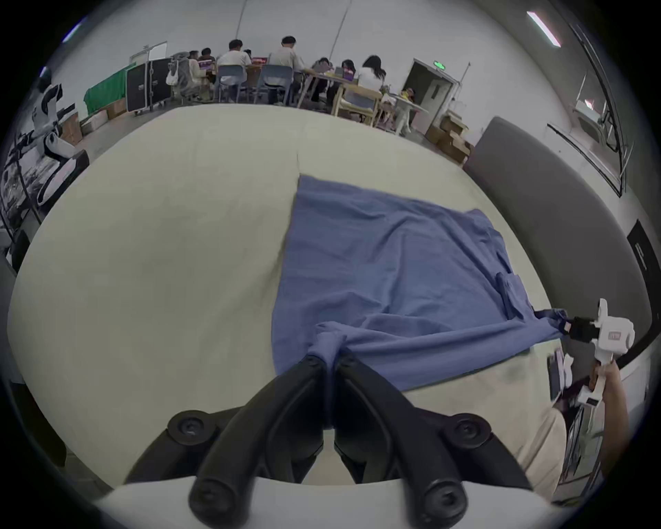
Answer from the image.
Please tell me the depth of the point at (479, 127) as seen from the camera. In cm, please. Depth: 419.5 cm.
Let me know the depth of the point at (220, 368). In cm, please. The depth is 16.9 cm.
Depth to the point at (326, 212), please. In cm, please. That's 35.2 cm.
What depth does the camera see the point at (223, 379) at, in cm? Roughly 16.3 cm from the viewpoint.
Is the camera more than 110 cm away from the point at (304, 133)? No
